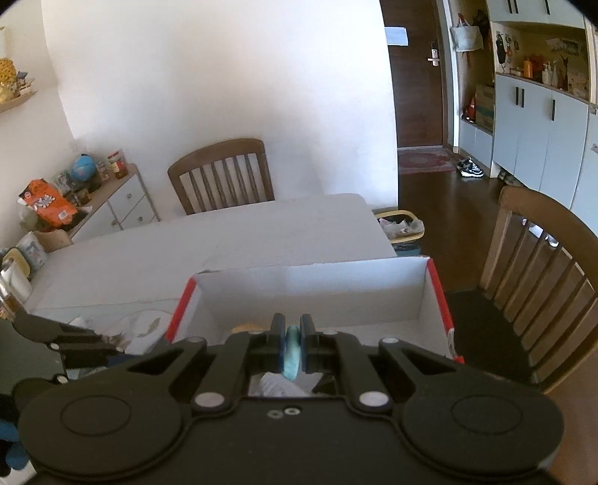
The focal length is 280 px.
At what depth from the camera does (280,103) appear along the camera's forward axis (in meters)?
1.07

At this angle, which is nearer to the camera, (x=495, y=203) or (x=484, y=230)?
(x=484, y=230)

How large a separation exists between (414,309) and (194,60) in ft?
4.03

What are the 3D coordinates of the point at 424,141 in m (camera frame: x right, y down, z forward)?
(1.433, -1.234, 2.618)

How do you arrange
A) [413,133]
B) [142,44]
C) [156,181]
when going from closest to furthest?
[142,44] → [156,181] → [413,133]

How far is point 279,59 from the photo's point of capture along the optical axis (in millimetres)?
944

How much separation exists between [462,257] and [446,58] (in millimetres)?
2094

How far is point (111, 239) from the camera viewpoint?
2.321 ft

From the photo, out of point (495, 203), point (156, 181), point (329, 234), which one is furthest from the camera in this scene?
point (495, 203)

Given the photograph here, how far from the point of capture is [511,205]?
1.693 ft

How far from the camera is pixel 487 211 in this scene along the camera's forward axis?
1.69m

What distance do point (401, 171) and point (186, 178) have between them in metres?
1.89

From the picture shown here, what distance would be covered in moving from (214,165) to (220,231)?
731 mm

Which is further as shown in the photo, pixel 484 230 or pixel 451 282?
pixel 484 230

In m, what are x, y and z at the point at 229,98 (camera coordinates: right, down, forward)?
(-0.277, -0.681, 1.050)

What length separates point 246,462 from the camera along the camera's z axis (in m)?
0.04

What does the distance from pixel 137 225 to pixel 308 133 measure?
93.0 cm

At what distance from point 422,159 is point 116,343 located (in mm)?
2801

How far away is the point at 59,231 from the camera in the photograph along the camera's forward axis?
0.74 meters

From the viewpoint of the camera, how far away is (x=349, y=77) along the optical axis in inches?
38.91

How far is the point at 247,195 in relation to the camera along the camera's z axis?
4.248 feet

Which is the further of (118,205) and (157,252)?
(118,205)

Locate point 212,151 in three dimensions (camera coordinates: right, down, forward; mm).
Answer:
(-357, -459, 1138)
